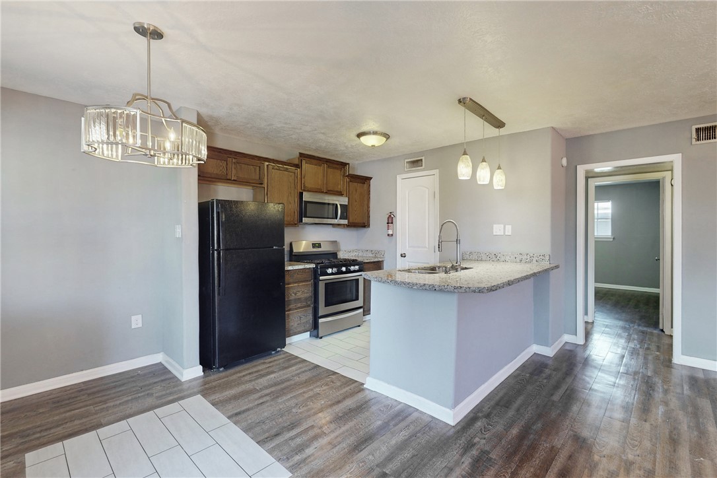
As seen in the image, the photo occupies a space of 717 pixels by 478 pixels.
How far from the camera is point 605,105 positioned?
9.20ft

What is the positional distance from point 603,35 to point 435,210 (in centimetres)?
270

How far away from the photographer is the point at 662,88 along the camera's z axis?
245cm

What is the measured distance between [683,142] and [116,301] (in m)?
5.57

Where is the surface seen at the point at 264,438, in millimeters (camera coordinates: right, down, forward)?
(-594, 1258, 2037)

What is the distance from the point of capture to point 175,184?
2.90 m

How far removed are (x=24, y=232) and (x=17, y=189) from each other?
1.09 feet

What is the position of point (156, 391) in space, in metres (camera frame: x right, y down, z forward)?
(-1.65, 1.24, 2.63)

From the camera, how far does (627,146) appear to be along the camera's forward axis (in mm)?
3416

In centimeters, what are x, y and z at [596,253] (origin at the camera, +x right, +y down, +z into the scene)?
(557, 33, 755)

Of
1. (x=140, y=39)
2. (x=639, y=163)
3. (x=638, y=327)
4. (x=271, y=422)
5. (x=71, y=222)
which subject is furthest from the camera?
(x=638, y=327)

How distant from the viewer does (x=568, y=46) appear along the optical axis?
191 centimetres

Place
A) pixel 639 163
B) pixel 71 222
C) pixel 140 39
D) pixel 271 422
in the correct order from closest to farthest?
pixel 140 39
pixel 271 422
pixel 71 222
pixel 639 163

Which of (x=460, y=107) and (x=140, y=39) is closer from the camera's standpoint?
(x=140, y=39)

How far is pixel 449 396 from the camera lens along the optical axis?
87.1 inches

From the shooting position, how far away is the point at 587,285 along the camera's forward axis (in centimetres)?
457

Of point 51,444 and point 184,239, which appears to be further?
point 184,239

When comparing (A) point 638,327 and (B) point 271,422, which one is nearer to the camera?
(B) point 271,422

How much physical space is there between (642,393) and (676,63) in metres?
2.44

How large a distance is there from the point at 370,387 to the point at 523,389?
127cm

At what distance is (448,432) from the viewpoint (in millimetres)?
2090

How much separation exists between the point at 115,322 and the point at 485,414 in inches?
127

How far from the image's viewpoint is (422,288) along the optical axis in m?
2.14
